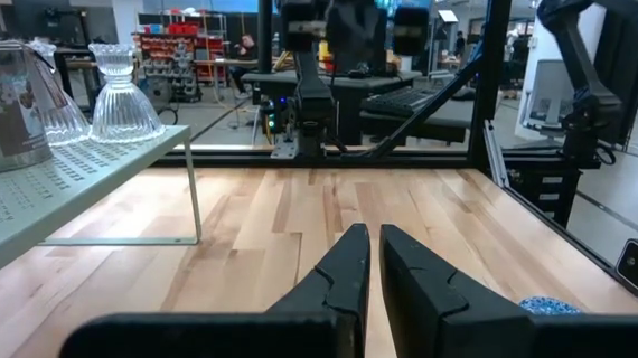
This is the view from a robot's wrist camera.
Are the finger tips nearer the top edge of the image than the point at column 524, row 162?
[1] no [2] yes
1

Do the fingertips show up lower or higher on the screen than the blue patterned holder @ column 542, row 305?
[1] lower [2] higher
2

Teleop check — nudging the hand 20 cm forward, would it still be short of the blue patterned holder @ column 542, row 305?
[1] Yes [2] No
2

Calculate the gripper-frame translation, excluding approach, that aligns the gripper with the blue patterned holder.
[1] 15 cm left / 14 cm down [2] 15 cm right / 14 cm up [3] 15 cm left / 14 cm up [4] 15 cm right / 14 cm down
4

